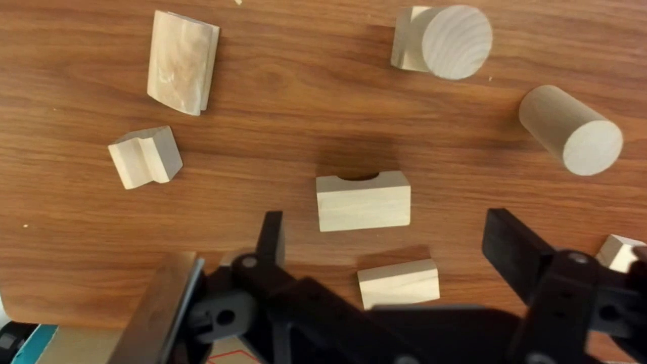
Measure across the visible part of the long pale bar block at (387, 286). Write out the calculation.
Physical span: about 6.2 cm
Edge pixels: (360, 291), (438, 278)
Apparent span = sqrt((438 - 360)^2 + (291 - 278)^2) = 79 px
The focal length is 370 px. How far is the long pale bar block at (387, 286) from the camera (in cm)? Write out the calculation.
Depth = focal length * physical span / apparent span = 370 * 6.2 / 79 = 29.0 cm
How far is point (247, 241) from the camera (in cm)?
29.2
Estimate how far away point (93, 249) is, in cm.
29.4
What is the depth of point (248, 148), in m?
0.262
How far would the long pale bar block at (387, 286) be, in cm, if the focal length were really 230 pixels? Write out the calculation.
Depth = focal length * physical span / apparent span = 230 * 6.2 / 79 = 18.1 cm
